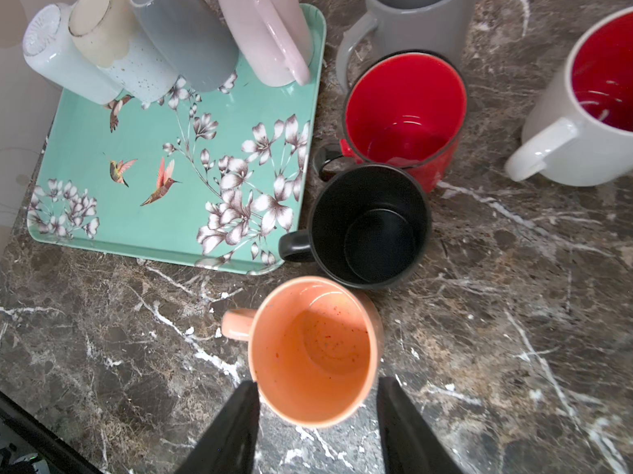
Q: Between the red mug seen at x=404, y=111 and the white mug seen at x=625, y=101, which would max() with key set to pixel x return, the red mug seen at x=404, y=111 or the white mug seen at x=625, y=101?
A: the white mug
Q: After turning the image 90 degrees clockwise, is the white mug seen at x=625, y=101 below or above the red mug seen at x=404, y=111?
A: below
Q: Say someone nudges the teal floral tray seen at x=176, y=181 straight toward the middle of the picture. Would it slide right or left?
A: right
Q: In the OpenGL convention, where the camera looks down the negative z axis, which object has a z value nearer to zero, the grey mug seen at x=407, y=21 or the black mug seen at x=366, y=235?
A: the grey mug
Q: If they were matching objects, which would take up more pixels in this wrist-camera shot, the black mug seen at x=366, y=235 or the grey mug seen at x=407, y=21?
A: the grey mug
